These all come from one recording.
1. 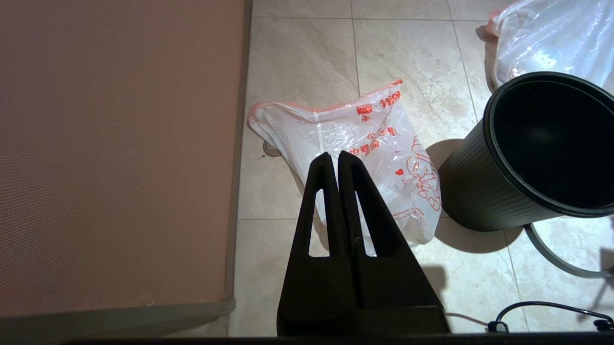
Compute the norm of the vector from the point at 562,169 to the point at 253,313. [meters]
0.671
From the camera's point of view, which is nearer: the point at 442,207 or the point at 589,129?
point at 589,129
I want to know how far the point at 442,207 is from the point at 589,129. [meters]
0.298
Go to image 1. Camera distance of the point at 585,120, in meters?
0.558
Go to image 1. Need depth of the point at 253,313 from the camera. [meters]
0.628
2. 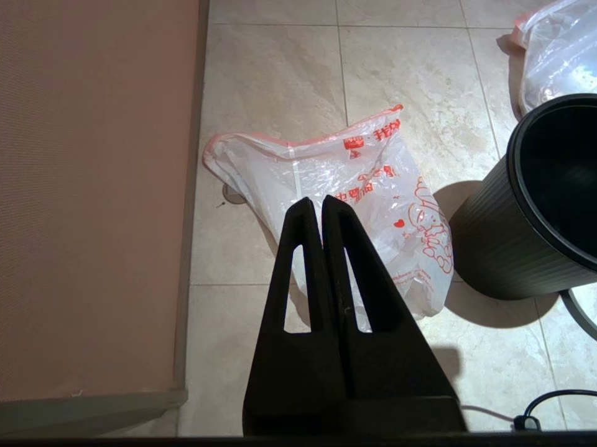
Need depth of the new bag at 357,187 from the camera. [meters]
0.732
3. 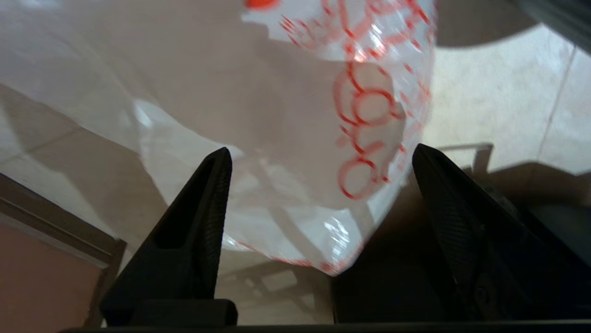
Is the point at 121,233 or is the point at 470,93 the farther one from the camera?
point at 121,233
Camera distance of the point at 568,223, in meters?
0.373
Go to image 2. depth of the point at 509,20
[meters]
1.048
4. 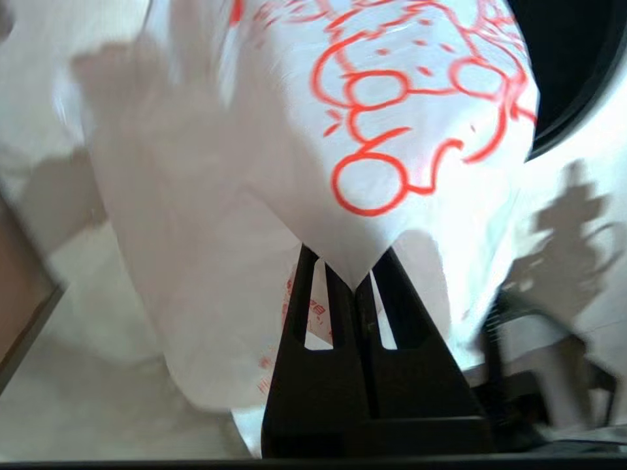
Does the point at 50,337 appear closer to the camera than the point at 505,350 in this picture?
No
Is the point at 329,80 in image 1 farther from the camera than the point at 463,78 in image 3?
Yes
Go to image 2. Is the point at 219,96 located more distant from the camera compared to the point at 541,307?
Yes
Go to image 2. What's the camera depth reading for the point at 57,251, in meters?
0.290
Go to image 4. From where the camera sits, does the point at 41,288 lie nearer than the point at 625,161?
Yes
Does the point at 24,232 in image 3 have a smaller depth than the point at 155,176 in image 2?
Yes
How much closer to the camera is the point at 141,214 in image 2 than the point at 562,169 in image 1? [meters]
0.141
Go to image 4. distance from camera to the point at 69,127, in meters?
0.560
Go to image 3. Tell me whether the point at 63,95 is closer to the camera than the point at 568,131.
Yes
